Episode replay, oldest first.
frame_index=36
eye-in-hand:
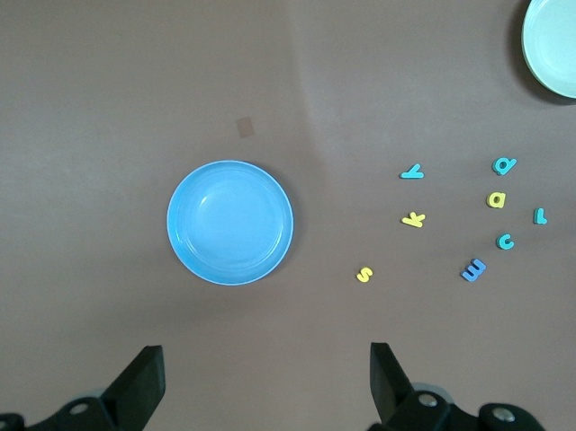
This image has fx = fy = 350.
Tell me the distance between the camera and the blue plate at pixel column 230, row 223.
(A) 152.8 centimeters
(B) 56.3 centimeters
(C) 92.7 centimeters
(B) 56.3 centimeters
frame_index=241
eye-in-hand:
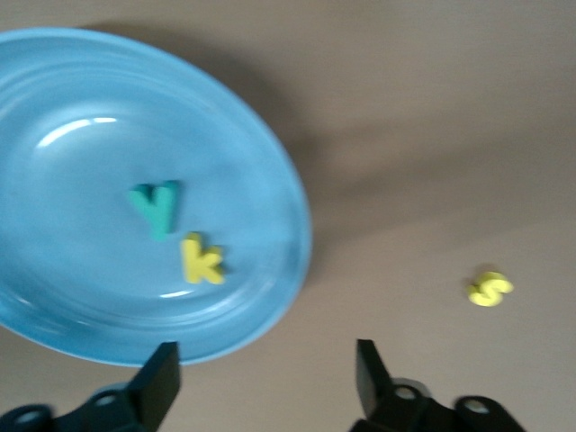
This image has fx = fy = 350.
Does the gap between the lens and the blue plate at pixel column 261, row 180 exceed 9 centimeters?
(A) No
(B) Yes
(B) Yes
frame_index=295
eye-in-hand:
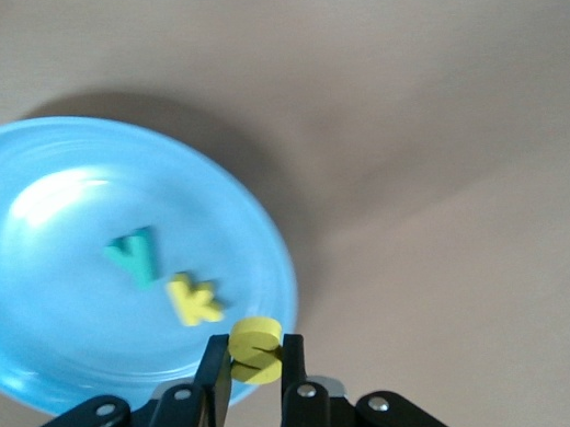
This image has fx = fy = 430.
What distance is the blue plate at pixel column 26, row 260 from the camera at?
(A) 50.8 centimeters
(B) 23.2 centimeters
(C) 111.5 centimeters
(B) 23.2 centimeters
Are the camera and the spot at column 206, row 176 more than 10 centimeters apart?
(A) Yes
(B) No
(A) Yes
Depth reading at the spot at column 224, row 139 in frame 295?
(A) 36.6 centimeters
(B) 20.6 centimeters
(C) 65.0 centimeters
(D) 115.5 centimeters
(B) 20.6 centimeters
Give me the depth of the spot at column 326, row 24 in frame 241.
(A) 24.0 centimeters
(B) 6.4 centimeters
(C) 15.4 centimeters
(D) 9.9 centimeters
(C) 15.4 centimeters
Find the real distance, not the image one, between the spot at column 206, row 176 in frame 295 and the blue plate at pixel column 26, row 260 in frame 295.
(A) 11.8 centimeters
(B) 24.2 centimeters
(A) 11.8 centimeters
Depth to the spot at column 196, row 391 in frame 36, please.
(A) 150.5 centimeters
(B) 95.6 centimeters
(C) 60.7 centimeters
(C) 60.7 centimeters
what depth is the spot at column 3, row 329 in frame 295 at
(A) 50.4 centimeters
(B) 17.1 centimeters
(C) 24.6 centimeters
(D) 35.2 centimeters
(C) 24.6 centimeters
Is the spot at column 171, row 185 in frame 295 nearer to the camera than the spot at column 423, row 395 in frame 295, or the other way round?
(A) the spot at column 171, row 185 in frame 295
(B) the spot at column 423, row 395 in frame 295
(A) the spot at column 171, row 185 in frame 295
